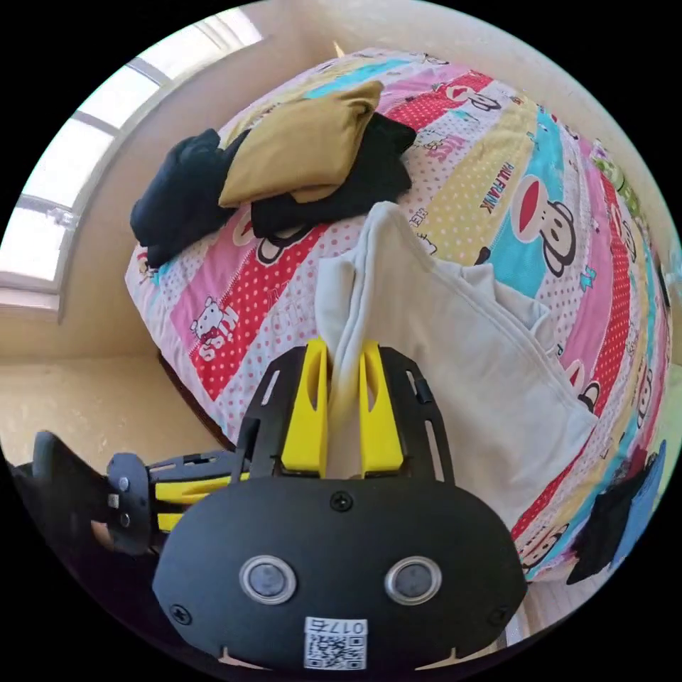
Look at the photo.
**Tell me the distance from the viewpoint to the point at x=347, y=190.**
0.220 m

**Distance from camera to the point at x=261, y=202: does it exceed 0.5 m?**
no

**Of the two, the point at x=314, y=509 and the point at x=361, y=210, which one is farther back?**
the point at x=361, y=210

**At what distance from the camera does the point at x=354, y=209 appear?**
0.228 m

